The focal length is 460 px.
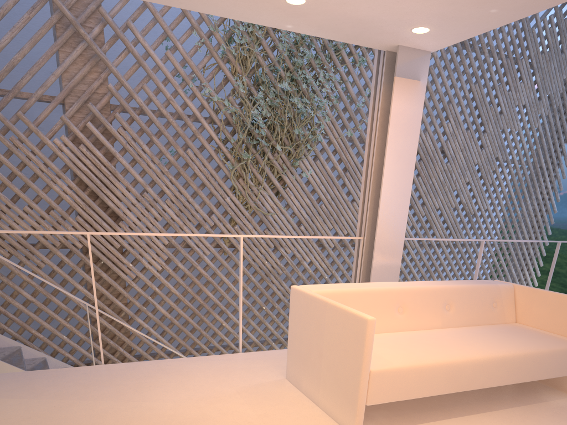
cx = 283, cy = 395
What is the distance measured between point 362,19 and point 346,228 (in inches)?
88.7

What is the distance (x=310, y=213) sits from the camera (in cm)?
348

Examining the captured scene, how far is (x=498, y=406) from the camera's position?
5.16 feet

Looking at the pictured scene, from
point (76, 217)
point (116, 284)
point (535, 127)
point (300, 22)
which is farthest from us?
point (535, 127)

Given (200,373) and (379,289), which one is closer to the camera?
(379,289)

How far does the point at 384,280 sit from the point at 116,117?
189 cm

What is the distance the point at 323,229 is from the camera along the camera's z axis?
3.60 meters

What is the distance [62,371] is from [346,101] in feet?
9.48

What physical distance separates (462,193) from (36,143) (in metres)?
3.70

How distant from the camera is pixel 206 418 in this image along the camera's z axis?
1381 mm

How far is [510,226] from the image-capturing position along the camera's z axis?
15.3 feet

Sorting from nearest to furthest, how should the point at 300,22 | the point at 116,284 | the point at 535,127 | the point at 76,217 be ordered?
the point at 300,22, the point at 76,217, the point at 116,284, the point at 535,127

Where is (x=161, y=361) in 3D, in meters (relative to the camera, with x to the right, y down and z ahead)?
(-0.49, -0.14, 1.83)

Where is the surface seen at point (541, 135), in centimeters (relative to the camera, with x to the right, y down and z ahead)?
(249, -252, 441)

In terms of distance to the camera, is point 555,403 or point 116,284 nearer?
point 555,403

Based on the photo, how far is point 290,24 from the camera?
5.02ft

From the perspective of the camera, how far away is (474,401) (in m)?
1.60

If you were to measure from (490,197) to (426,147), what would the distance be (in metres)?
1.01

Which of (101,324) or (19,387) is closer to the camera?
(19,387)

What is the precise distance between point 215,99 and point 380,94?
1.43 meters

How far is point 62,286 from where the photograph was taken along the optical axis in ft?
9.40

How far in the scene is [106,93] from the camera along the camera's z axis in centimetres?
265

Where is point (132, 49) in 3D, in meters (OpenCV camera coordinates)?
(-0.85, -1.94, 2.56)
